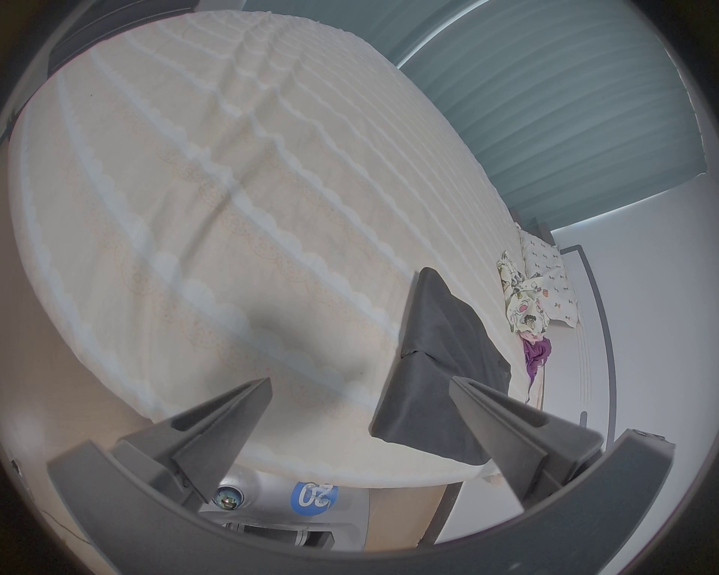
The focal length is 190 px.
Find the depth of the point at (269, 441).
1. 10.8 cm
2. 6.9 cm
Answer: 1
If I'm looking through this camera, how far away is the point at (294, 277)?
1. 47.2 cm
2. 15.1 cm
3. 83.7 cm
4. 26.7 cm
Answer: 2
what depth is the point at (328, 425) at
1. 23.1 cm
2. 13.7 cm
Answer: 2
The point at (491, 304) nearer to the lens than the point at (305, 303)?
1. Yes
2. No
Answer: 2
